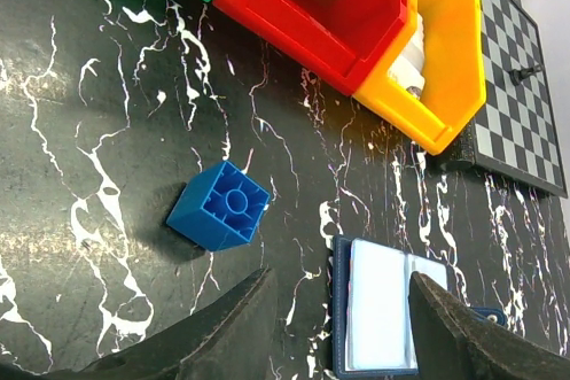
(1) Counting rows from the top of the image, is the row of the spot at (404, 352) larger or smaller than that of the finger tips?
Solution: larger
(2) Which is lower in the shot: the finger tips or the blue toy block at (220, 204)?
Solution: the finger tips
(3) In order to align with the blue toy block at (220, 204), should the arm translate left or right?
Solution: left
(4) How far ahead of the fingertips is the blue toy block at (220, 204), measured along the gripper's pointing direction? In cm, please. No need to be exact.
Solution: 7
